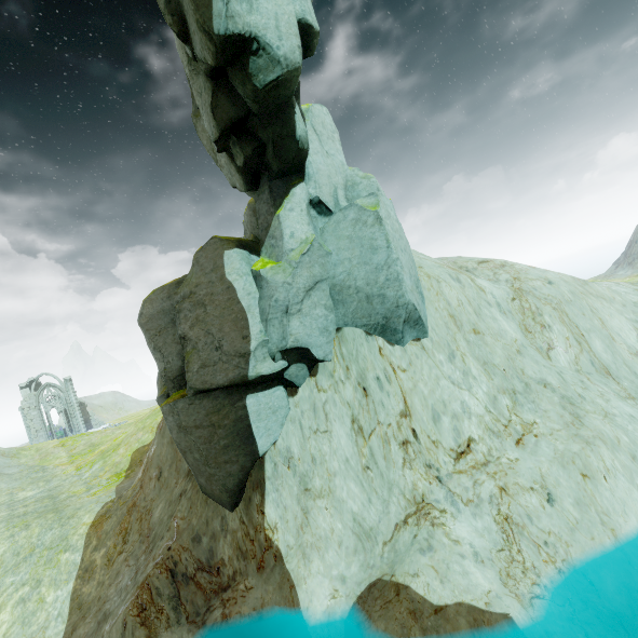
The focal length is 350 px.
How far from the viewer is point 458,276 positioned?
16.6 meters

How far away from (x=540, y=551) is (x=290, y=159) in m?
16.0

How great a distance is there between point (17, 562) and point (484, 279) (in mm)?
28275

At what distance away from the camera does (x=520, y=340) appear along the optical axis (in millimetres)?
15399

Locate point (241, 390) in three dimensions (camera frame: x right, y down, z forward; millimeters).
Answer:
(-3381, 3094, 14794)

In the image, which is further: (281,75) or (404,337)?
(404,337)

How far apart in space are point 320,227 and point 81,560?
65.1ft

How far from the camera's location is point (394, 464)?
13200 millimetres

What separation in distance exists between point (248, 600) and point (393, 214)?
641 inches

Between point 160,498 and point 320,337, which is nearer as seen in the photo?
point 320,337

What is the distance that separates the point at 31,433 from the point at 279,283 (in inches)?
2255

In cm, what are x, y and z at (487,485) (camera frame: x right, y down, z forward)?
(591, 587, 1225)

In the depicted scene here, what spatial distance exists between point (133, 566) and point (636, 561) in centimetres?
1889

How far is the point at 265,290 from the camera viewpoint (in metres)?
13.9

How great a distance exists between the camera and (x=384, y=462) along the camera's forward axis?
1336cm

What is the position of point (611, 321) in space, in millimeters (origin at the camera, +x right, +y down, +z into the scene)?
(13719, 120, 16669)

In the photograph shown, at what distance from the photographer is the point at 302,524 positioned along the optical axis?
528 inches

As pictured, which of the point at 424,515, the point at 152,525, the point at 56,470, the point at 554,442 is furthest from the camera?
the point at 56,470

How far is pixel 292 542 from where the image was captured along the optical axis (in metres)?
13.4

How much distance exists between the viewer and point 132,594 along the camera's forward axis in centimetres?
1291

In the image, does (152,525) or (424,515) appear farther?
(152,525)

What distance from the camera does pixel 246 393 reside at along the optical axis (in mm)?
14837

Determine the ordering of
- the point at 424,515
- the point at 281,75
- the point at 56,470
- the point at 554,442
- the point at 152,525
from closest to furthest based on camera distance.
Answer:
the point at 281,75
the point at 424,515
the point at 554,442
the point at 152,525
the point at 56,470
